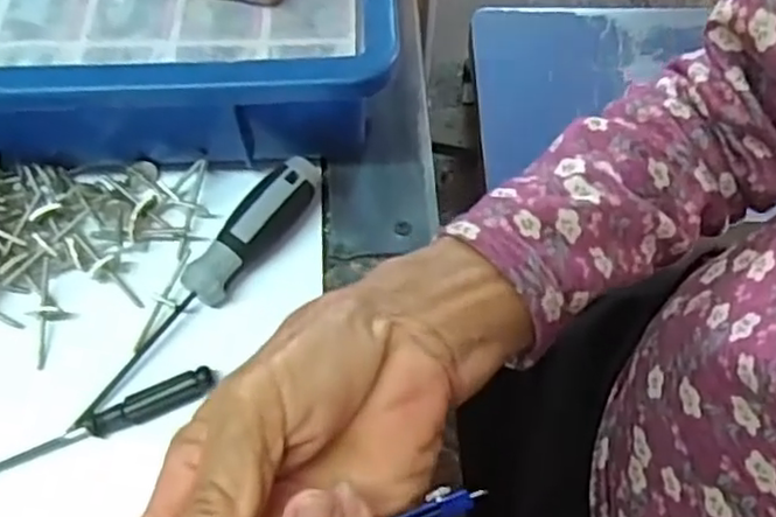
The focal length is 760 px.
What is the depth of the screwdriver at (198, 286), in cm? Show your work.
Edge pixels: (312, 161), (87, 430)
True size across the line of sight ≈ 14.9 cm
Size in the image = √((312 - 87)² + (430 - 161)²) = 351 px
Distance = focal length × true size / size in the image = 760 × 14.9 / 351 = 32.3 cm
